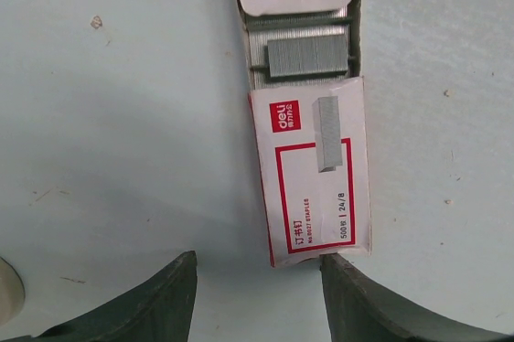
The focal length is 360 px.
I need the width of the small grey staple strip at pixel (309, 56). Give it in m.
About 0.012 m.

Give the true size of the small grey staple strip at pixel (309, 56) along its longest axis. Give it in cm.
About 2.7 cm.

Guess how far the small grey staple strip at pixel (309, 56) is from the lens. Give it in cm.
About 12.1 cm.

